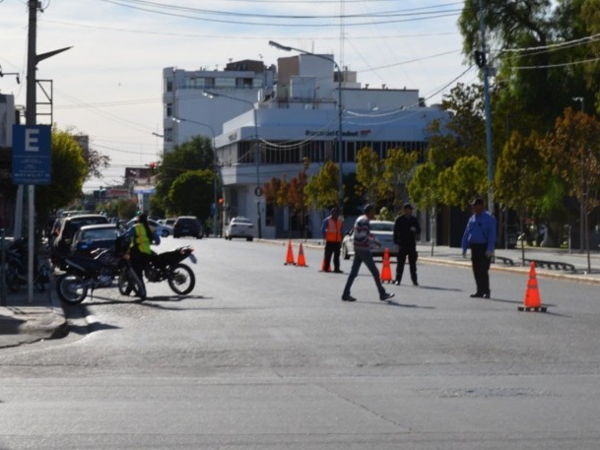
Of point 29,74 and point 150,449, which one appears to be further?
point 29,74

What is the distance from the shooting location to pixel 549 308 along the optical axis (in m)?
21.8

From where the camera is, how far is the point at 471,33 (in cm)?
5900

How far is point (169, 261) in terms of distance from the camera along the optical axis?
84.6 feet

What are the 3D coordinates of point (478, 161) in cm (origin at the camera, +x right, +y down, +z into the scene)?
(792, -280, 5600)

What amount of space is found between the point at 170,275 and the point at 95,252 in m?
2.76

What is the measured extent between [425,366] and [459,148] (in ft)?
165

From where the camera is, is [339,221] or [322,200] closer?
[339,221]

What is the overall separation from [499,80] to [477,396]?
170 ft

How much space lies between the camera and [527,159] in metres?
41.7

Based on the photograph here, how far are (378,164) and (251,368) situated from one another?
5747 centimetres

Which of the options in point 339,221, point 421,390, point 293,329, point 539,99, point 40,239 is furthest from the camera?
point 539,99

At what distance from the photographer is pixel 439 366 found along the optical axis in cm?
1425

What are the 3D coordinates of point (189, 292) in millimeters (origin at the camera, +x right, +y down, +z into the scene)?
(-2278, 1404, 26055)

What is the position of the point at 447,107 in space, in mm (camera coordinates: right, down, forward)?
(7493, -5944, 63943)

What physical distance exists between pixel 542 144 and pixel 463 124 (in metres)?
23.4

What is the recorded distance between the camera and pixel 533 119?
60.3m

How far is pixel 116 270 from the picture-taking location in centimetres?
2515

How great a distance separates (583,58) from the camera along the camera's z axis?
58079mm

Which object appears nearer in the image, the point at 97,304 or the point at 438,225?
the point at 97,304

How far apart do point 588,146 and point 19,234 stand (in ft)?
53.9

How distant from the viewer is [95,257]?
86.6 ft

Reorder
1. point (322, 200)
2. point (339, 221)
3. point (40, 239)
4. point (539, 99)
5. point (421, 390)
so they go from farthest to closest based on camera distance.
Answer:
point (322, 200) → point (539, 99) → point (40, 239) → point (339, 221) → point (421, 390)
